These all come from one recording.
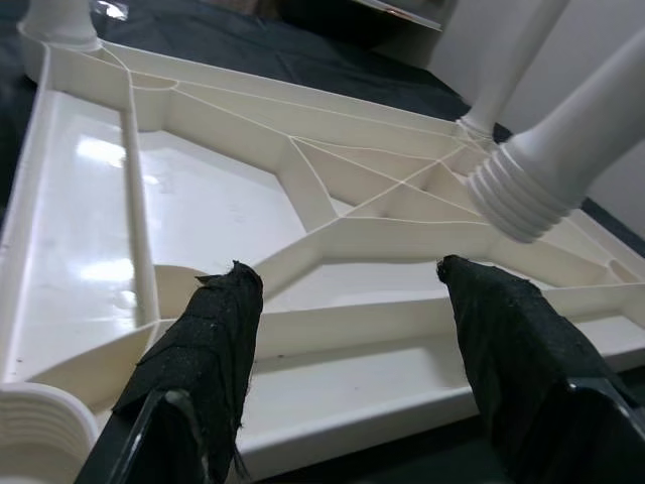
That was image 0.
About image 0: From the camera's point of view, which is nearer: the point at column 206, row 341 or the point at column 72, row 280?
point at column 206, row 341
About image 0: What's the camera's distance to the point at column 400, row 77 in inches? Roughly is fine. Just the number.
33
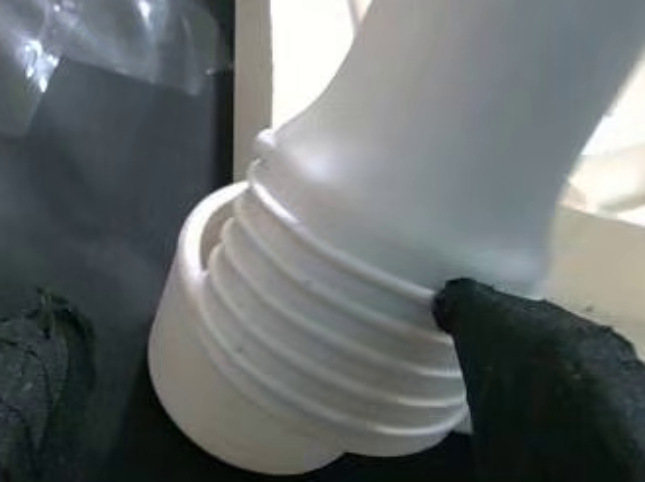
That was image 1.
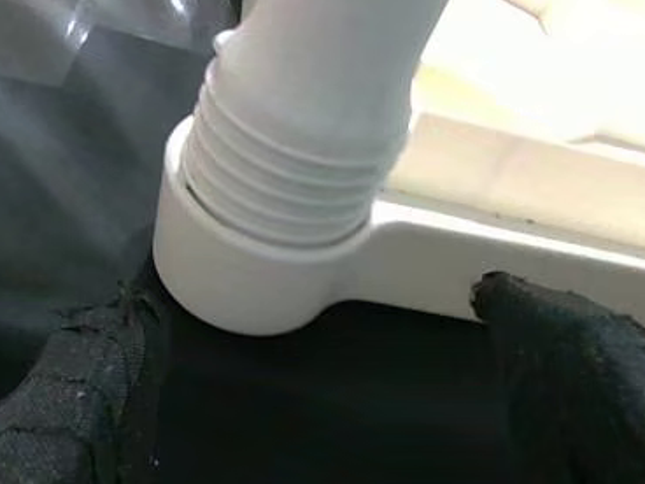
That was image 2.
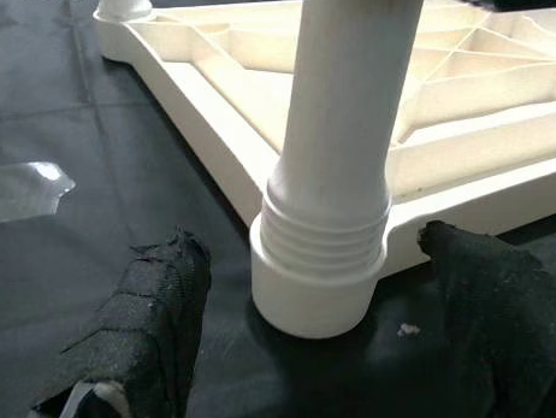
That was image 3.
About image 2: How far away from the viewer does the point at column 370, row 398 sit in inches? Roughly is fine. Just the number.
7
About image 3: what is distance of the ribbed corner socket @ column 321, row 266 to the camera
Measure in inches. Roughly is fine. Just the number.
7
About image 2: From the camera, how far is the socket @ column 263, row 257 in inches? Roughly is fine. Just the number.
6
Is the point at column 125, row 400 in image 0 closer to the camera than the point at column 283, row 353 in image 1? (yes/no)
yes
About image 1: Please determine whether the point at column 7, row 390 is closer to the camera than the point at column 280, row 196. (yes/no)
yes
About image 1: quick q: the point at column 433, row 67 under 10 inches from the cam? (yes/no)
yes
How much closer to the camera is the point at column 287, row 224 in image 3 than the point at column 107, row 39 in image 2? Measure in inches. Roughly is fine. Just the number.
2
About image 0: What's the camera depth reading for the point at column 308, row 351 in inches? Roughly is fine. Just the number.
8
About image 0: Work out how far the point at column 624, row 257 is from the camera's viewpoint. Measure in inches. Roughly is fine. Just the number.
15
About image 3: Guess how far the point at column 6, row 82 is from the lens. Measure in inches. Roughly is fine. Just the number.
16
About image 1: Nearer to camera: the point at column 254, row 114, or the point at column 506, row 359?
point at column 506, row 359
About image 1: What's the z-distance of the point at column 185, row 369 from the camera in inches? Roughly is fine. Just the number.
5
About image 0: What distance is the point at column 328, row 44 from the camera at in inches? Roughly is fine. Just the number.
32
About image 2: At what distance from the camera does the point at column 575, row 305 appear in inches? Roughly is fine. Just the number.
3
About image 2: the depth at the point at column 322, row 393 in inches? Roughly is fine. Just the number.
7
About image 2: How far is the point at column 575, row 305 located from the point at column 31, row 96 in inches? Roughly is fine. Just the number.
6
